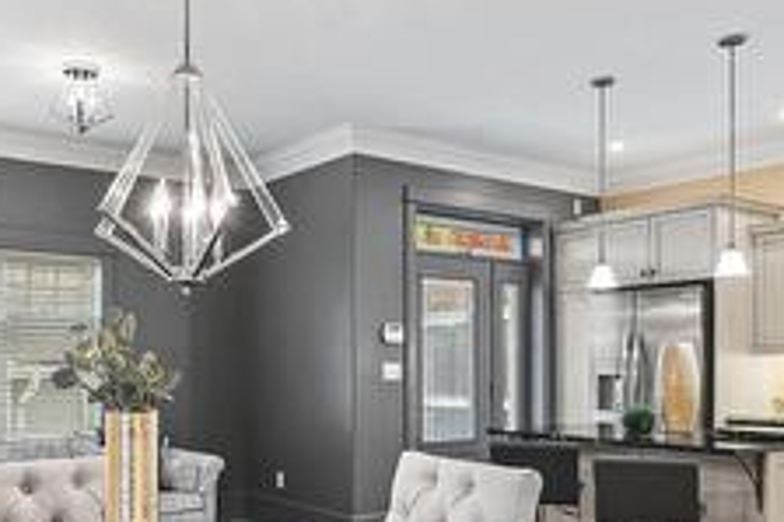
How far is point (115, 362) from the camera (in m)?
1.77
